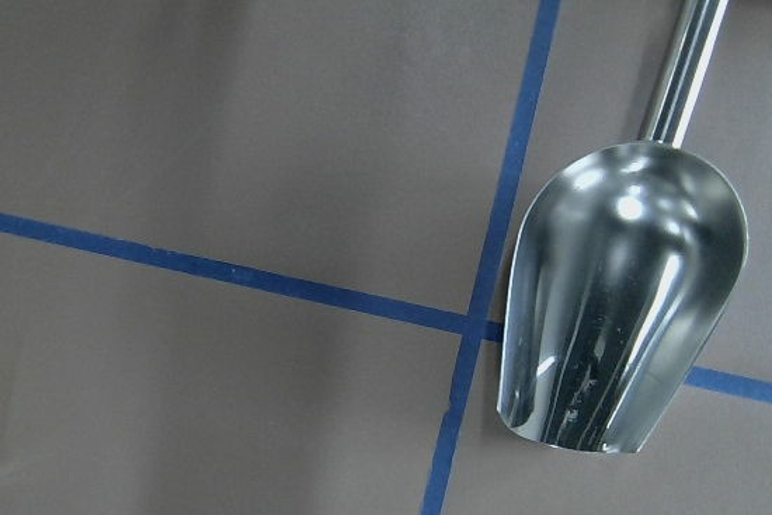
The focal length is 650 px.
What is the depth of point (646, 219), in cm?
28.8
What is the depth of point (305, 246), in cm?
33.3
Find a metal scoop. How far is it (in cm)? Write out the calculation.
Location: (635, 237)
Opposite edges: (562, 171), (741, 267)
Apparent span = √((741 - 562)² + (267 - 171)²) = 203 px
Physical span ≈ 8.9 cm
Depth = focal length × physical span / apparent span = 650 × 8.9 / 203 = 28.5 cm
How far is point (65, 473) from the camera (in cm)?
34.2
